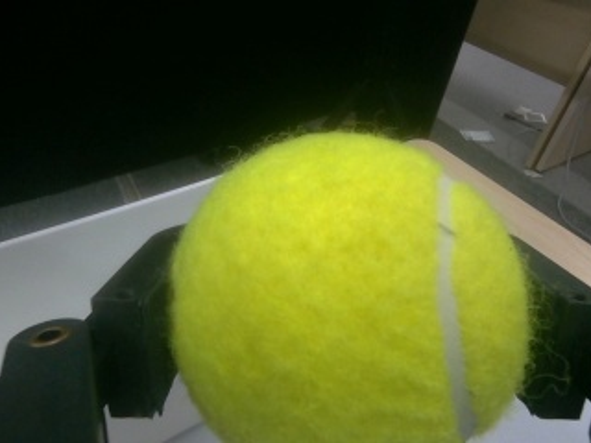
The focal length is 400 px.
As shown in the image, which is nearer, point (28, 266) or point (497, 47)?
point (28, 266)

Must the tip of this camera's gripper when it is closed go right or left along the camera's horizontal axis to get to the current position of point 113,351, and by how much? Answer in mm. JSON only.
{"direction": "left", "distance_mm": 39}

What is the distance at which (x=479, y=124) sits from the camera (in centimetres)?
182.4

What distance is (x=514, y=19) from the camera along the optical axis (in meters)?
1.469

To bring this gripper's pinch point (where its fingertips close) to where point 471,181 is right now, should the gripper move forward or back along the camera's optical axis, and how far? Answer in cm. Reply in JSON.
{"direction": "forward", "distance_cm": 33.7}

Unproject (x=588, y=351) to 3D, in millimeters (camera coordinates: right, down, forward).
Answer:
(50, 22, 68)

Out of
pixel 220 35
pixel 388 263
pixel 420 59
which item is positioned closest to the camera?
pixel 388 263

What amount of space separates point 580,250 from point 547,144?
1.339m

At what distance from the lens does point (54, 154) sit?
109.0 centimetres

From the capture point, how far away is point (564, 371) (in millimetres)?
70

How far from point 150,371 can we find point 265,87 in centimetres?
127.3

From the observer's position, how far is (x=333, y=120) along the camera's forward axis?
1457mm

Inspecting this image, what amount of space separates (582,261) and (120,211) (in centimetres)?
38.8

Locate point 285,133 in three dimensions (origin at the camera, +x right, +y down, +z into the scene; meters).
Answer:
(-0.036, -0.310, 1.421)

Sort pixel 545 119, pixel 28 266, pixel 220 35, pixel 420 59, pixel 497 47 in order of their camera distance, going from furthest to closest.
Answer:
pixel 545 119
pixel 497 47
pixel 420 59
pixel 220 35
pixel 28 266

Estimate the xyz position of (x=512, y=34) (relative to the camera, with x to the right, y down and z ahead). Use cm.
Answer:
(81.3, -70.3, 149.4)

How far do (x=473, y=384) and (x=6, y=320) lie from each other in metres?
0.248

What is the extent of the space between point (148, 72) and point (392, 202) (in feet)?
3.780

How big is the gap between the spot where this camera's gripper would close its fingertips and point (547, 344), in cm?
5.7

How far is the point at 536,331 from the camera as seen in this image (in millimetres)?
74

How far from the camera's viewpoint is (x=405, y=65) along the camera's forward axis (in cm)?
126.9

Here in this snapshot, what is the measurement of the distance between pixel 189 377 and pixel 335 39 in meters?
1.321

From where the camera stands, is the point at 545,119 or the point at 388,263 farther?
the point at 545,119

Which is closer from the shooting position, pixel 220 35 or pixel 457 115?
pixel 220 35

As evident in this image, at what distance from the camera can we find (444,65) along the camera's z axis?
118.8 cm

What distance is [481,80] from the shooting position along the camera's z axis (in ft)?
7.061

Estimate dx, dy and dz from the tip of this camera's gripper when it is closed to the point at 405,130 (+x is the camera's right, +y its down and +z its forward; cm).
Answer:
(36.2, -31.5, 124.2)
